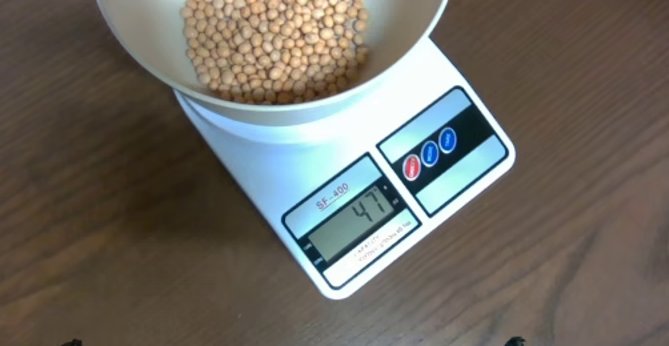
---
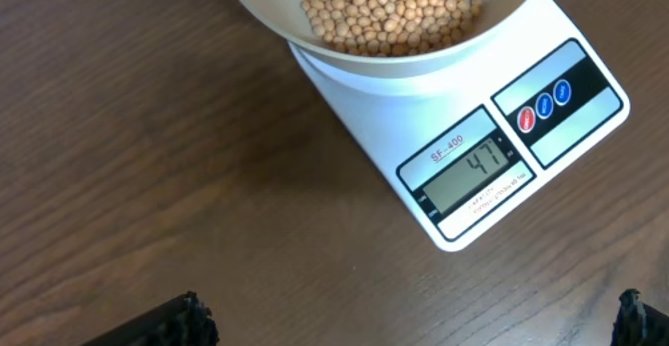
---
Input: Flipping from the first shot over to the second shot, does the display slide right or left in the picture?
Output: right
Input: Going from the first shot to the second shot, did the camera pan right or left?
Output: left
